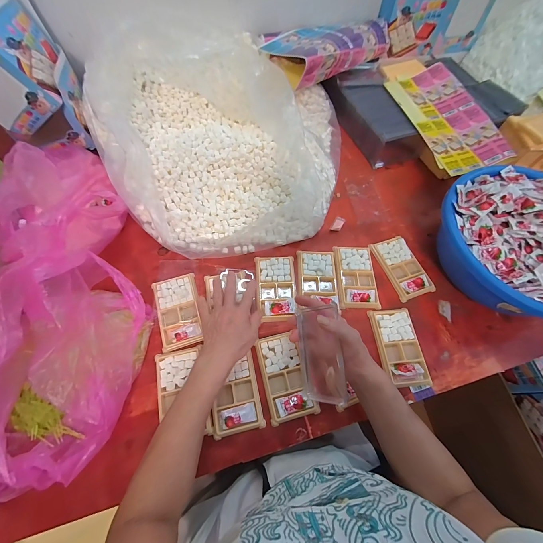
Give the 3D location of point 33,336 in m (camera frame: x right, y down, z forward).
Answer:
(-0.363, 0.099, 0.398)

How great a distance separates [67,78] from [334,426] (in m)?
0.895

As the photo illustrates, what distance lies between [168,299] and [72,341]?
15.5 cm

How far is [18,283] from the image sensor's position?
1.111ft

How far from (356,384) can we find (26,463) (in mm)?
440

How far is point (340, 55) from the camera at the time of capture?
622mm

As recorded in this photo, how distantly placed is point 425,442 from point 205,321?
1.179ft

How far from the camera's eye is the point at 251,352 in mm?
467

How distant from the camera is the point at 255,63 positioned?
1.910 feet

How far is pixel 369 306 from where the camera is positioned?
511 millimetres

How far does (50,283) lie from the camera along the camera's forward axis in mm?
359

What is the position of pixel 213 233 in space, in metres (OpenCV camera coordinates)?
(-0.124, -0.082, 0.556)

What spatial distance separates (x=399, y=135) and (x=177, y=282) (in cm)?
62.1

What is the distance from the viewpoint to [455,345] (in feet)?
1.607

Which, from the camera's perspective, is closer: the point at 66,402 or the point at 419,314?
the point at 66,402

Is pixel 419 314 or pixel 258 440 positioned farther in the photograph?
pixel 419 314

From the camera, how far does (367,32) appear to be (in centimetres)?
67.0

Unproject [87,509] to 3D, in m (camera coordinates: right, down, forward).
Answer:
(-0.262, 0.339, 0.372)

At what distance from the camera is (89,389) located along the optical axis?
0.370 m

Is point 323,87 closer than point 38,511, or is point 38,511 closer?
point 38,511

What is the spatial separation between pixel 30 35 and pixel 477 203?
924 mm
